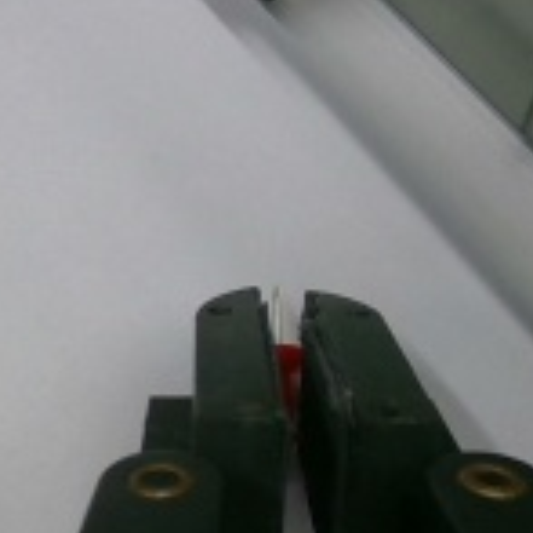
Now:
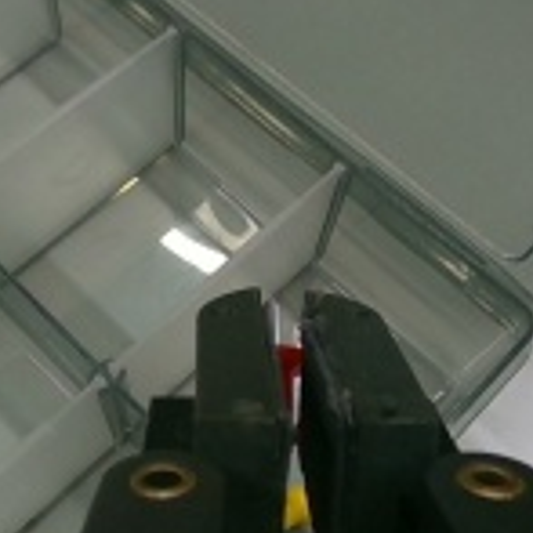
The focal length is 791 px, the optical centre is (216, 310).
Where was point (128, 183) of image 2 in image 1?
out of view
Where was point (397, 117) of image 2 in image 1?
out of view
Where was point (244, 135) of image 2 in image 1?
out of view
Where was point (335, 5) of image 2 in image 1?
out of view
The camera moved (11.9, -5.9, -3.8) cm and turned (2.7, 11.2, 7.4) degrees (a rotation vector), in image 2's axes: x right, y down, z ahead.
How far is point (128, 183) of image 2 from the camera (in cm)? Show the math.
Same point in image 1: out of view, so can't triangulate
Depth by eye ≈ 20.0 cm
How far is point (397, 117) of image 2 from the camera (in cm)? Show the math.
Same point in image 1: out of view, so can't triangulate
Depth by eye ≈ 20.8 cm
